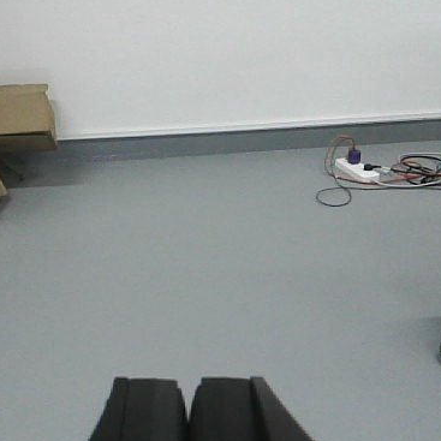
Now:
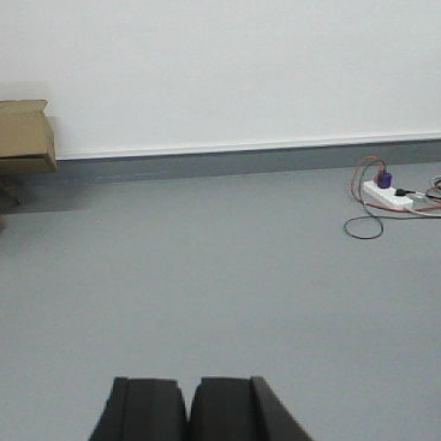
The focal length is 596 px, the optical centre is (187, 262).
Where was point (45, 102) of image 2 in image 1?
[46, 86]
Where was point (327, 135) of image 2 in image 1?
[304, 117]
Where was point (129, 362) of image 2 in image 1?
[124, 304]
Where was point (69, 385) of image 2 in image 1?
[72, 321]
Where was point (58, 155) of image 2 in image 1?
[58, 135]
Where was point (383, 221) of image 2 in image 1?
[352, 191]
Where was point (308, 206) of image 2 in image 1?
[285, 179]
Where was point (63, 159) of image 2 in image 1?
[62, 139]
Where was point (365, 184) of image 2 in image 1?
[337, 161]
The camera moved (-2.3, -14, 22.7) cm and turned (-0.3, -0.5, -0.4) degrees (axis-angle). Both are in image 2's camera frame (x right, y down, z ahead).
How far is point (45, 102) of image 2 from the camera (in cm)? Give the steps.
In image 1: (46, 86)
Lens distortion: small
Corrected for the turn = (46, 86) rotated by (0.3, 0.5, 0.4) degrees = (53, 82)
Parallax in y = 82 - 102 = -20 px
Pixels from centre = 82 - 262 = -180 px
Depth = (focal length * move down - pixels from centre * move ahead) / parallax = (596 * (-14) - (-180) * 22.7) / (-20) = (-8344 - (-4086)) / (-20) = -4258 / (-20) = 212.9 cm
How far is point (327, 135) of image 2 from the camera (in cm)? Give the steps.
In image 1: (304, 117)
Lens distortion: small
Corrected for the turn = (304, 117) rotated by (0.3, 0.5, 0.4) degrees = (311, 114)
Parallax in y = 114 - 135 = -21 px
Pixels from centre = 114 - 262 = -148 px
Depth = (focal length * move down - pixels from centre * move ahead) / parallax = (596 * (-14) - (-148) * 22.7) / (-21) = (-8344 - (-3359.6)) / (-21) = -4984.4 / (-21) = 237.4 cm
